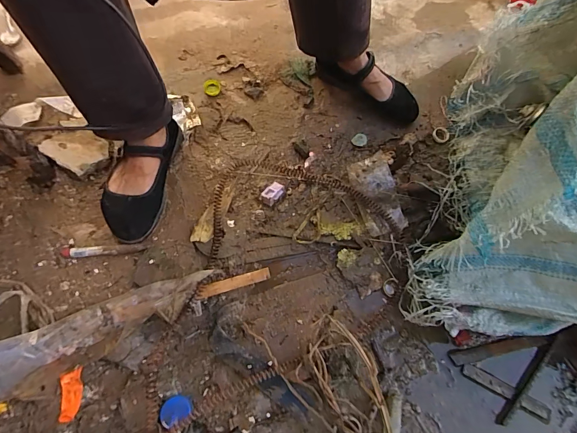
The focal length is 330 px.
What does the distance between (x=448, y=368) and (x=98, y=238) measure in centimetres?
59.1

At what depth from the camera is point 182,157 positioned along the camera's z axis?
2.102 ft

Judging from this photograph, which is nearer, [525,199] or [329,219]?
[525,199]

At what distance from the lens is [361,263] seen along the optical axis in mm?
555

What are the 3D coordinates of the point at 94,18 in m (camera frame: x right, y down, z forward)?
(-0.213, -0.221, 0.392)

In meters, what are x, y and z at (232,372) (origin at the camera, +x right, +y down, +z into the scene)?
(-0.078, 0.223, 0.486)

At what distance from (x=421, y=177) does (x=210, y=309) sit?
45.6 cm

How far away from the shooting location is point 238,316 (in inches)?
20.48

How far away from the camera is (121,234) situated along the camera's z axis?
54.7cm

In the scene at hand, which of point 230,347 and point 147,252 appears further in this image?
point 147,252

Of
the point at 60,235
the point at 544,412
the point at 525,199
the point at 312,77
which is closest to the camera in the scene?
the point at 525,199

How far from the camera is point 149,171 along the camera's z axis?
56.7 cm

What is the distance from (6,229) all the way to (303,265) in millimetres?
476

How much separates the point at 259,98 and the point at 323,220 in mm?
306

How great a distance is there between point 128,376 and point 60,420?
86 mm

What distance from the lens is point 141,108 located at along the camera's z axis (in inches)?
19.89

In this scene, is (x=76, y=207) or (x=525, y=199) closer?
(x=525, y=199)

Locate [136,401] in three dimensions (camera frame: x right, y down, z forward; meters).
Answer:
(-0.201, 0.248, 0.468)

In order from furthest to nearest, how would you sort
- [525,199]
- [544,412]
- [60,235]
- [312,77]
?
[312,77] > [60,235] > [544,412] > [525,199]

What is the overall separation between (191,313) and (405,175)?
456 mm

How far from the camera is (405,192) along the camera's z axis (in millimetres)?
615

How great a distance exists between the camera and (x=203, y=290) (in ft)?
1.707

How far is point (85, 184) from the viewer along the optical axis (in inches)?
24.32
